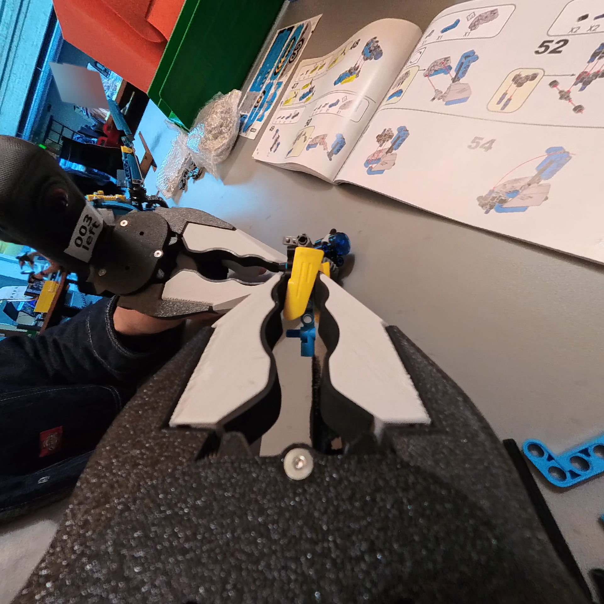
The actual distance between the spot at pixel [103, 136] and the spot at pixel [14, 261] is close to 137.7 inches.
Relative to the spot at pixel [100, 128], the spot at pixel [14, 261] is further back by 61.1 inches.
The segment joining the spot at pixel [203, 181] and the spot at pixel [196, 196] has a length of 1.2 inches.
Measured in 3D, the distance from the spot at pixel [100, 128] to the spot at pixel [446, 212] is 159.9 inches.
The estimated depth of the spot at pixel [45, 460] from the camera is 13.0 inches.
